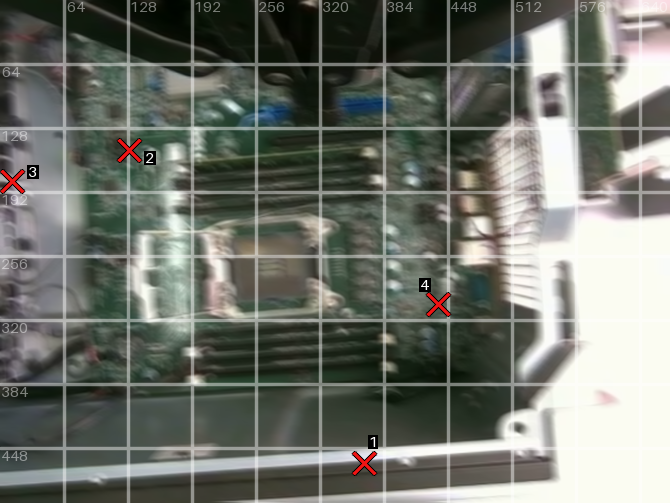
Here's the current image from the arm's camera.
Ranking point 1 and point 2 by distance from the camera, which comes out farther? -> point 2
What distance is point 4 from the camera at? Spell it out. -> thirty-five centimetres
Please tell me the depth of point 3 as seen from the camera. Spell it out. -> thirty-seven centimetres
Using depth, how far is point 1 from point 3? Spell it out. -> thirty-six centimetres
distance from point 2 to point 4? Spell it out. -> twenty-seven centimetres
